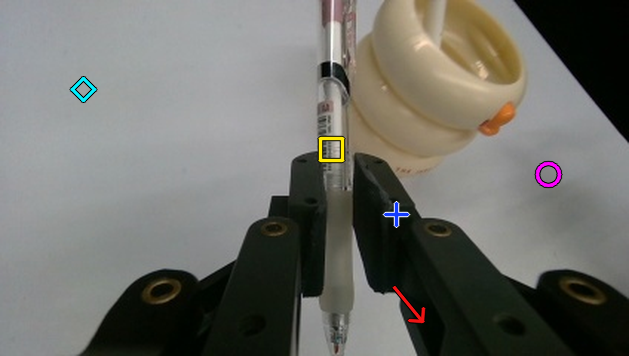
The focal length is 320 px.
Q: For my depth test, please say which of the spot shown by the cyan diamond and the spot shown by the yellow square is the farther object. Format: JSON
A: {"answer": "spot shown by the cyan diamond"}
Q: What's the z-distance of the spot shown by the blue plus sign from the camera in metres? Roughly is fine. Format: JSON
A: {"answer_m": 0.08}
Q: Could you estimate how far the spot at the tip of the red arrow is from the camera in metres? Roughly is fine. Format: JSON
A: {"answer_m": 0.07}
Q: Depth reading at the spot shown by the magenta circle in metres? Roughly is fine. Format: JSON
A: {"answer_m": 0.33}
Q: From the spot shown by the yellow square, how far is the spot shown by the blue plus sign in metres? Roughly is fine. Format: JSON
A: {"answer_m": 0.03}
